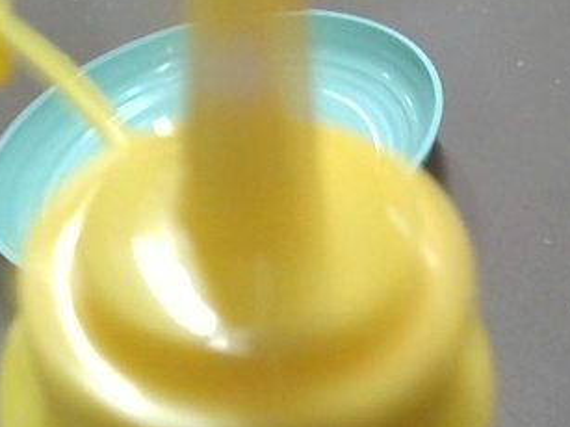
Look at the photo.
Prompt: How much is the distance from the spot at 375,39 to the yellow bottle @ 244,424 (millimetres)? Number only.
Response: 290

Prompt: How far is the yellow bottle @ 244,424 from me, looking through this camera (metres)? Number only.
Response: 0.084

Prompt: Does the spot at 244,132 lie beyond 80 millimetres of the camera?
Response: yes

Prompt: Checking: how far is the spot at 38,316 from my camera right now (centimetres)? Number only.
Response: 8.2

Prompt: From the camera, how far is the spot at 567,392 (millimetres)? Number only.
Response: 209

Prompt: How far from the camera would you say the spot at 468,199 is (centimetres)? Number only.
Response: 28.3

